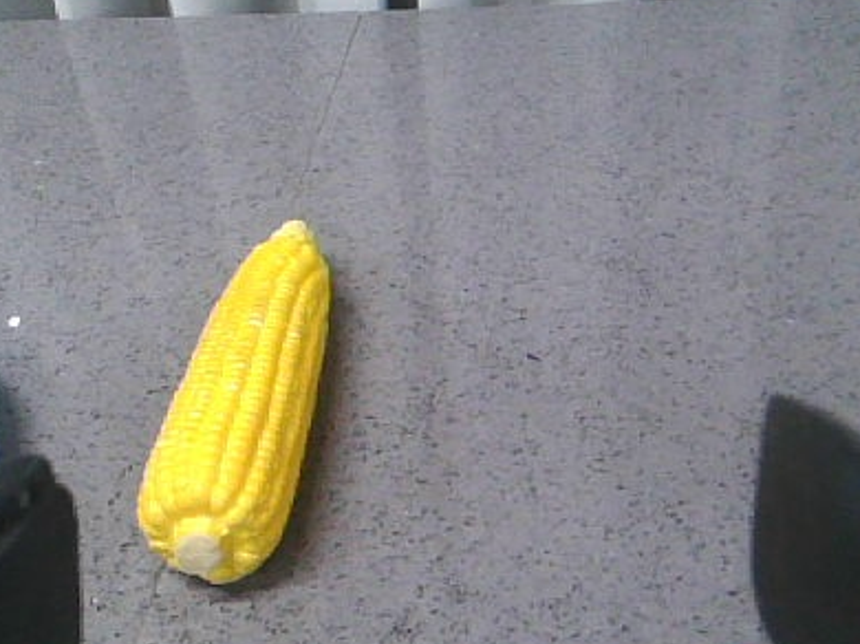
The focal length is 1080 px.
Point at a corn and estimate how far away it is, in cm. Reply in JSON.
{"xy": [228, 451], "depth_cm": 34.7}
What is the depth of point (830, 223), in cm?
50.0
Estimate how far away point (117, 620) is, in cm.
35.4
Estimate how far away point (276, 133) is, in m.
0.62
